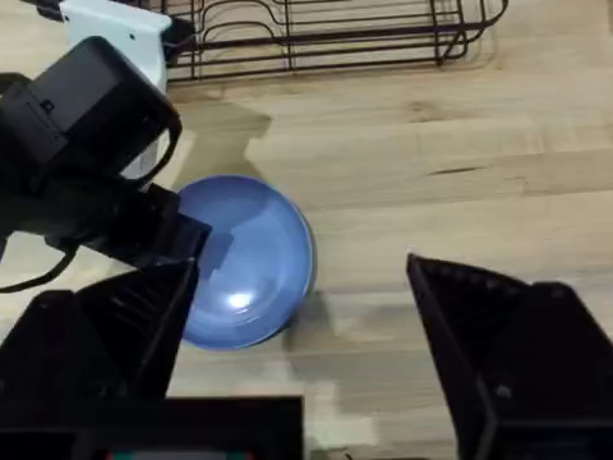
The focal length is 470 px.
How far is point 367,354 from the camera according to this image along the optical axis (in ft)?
1.551

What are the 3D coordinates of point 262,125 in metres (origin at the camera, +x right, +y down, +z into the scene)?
(-0.050, -0.117, 0.521)

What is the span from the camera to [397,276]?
484 mm

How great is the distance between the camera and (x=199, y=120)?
20.65 inches

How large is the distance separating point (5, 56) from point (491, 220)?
1.942 ft

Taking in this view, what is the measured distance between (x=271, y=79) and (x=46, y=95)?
317 mm

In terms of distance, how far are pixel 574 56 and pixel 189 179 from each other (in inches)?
17.68

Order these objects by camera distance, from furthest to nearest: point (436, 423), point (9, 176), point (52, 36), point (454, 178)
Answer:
point (52, 36) → point (454, 178) → point (436, 423) → point (9, 176)

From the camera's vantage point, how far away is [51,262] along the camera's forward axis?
499mm

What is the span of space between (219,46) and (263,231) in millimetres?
219

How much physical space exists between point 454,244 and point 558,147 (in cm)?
15.7

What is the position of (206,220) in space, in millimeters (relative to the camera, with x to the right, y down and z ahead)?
(-108, -10, 498)

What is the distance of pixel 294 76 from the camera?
531mm

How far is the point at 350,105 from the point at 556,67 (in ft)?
0.762

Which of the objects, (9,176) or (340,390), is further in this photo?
(340,390)

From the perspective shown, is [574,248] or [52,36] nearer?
[574,248]

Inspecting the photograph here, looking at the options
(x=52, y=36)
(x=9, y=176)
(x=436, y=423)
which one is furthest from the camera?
(x=52, y=36)

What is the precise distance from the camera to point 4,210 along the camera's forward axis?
24.0 centimetres

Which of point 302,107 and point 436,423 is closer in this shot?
point 436,423

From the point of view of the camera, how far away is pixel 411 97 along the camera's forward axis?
0.522m

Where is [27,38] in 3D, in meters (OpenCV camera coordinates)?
(-0.338, -0.232, 0.553)

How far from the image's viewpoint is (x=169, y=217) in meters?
0.372

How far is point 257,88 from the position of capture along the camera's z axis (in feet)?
1.738
